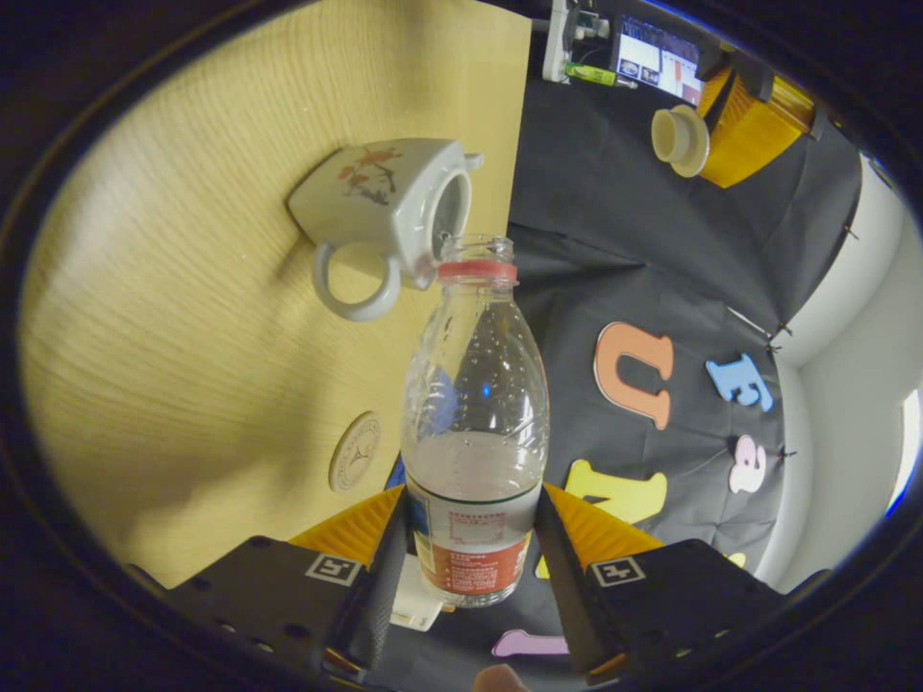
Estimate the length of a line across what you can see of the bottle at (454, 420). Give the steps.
True size ≈ 5.3 cm
Opposite edges: (402, 420), (548, 420)
Size in the image = 548 - 402 = 146 px
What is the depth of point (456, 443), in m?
0.104
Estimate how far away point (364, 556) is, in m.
0.078
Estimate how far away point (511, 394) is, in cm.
10.6
